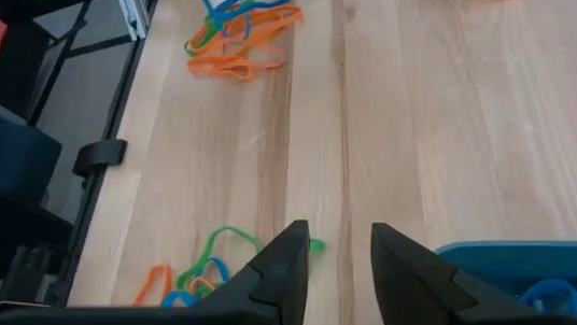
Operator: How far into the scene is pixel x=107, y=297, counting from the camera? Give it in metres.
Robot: 0.271 m
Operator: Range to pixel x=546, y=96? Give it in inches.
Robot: 8.6 in
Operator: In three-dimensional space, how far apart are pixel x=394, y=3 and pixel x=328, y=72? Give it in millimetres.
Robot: 87 mm
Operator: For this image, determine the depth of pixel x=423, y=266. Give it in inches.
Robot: 2.8 in
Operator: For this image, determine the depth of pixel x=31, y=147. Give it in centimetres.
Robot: 92.1 cm
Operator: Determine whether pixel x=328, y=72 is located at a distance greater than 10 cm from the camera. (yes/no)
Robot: Yes
